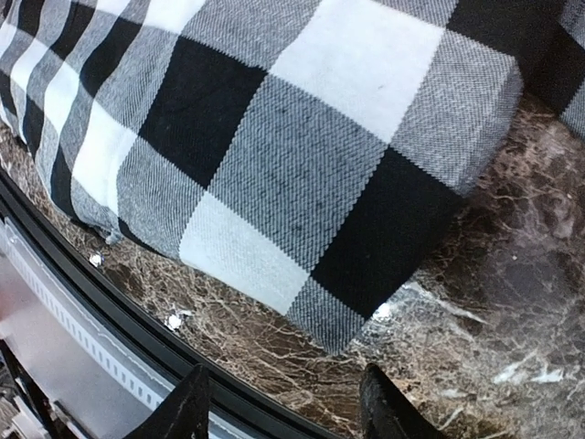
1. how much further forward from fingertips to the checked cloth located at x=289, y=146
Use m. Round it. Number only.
0.02
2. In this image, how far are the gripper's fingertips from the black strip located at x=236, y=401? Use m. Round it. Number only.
0.13
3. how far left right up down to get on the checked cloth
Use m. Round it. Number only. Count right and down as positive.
[0.00, -0.07]
